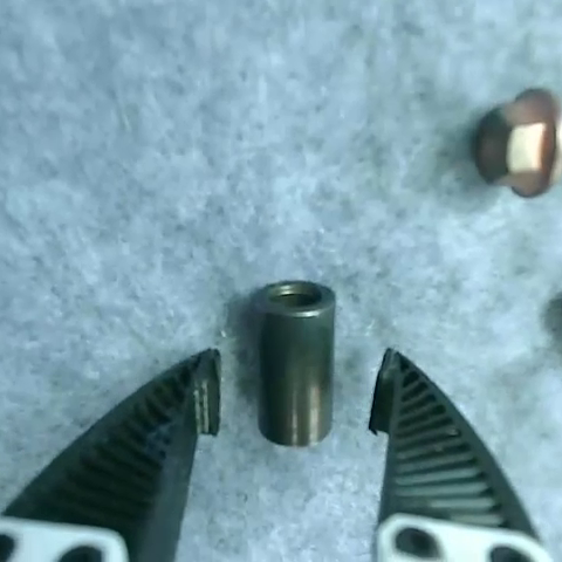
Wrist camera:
<question>What is the true length of the dark sleeve, not its size in pixels? [centimetres] Answer in a sentence.</question>
<answer>I make the dark sleeve about 3.6cm.</answer>
<question>Width across the dark sleeve, please. [centimetres] Answer in a sentence.</question>
<answer>I'd say 1.6cm.</answer>
<question>What distance is the dark sleeve from the camera at? [centimetres] Tell me briefly.</question>
<answer>11.0cm.</answer>
